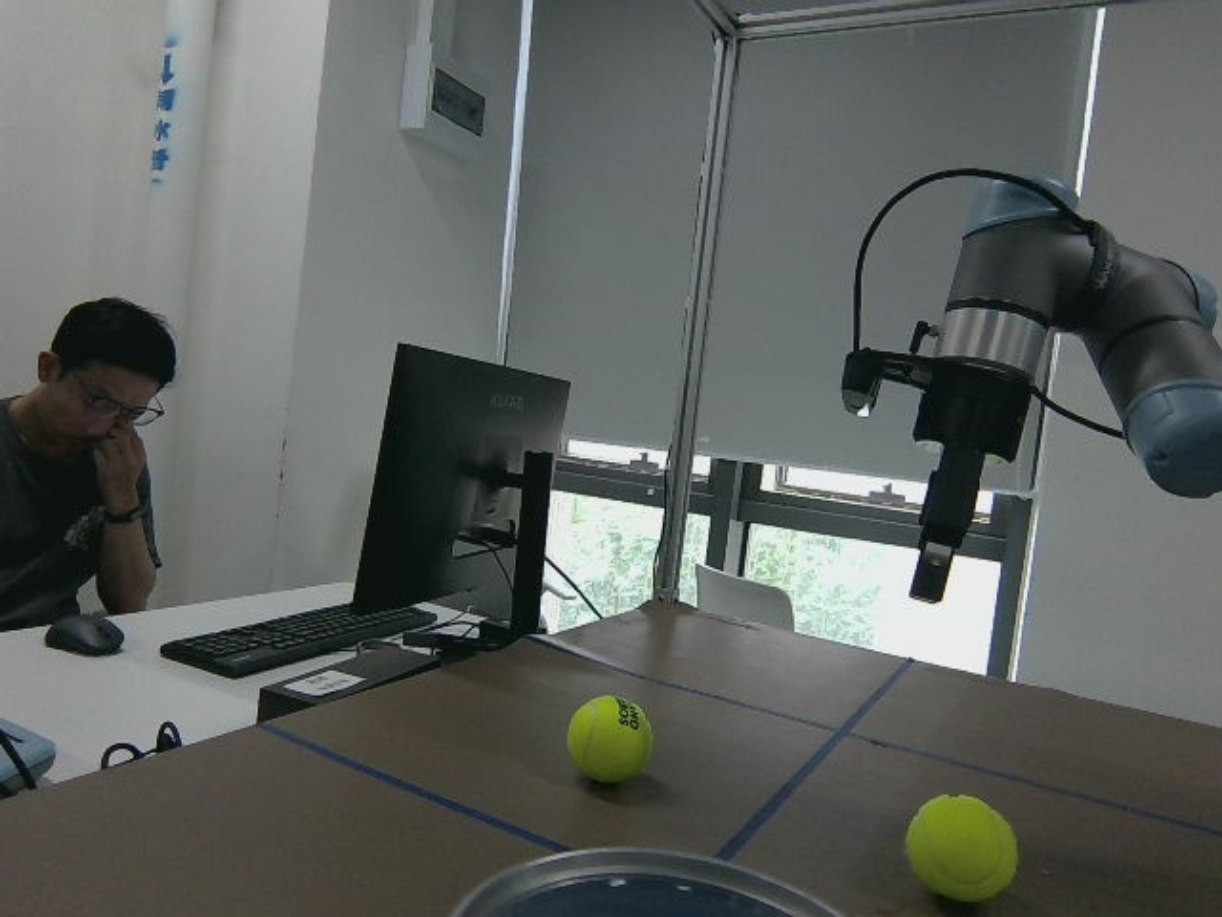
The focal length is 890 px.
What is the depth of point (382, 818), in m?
0.61
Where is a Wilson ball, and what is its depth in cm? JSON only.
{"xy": [608, 726], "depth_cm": 69.6}
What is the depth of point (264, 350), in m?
2.31
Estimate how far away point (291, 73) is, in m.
2.28
